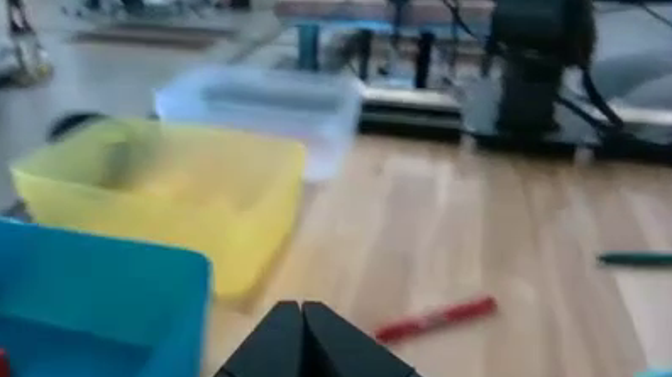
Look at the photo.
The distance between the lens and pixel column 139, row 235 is 0.337m.
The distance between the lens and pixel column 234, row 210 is 0.454m.
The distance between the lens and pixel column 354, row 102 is 0.550m.
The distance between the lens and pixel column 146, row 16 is 5.310m.
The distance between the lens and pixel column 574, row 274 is 0.401m.
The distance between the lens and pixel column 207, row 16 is 5.382m.
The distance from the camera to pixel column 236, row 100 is 0.624m.
